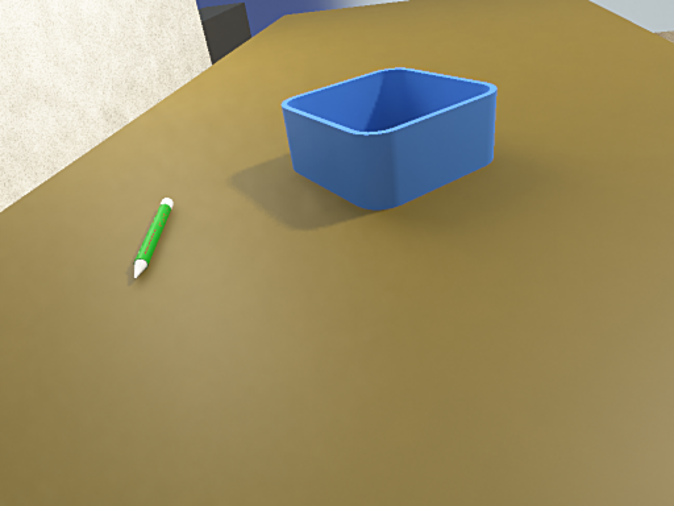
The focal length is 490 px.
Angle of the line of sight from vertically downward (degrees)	57
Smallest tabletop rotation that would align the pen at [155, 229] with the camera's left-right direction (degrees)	85
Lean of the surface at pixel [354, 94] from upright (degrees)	0
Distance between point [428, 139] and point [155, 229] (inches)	9.7
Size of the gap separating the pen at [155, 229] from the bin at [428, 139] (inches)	5.0
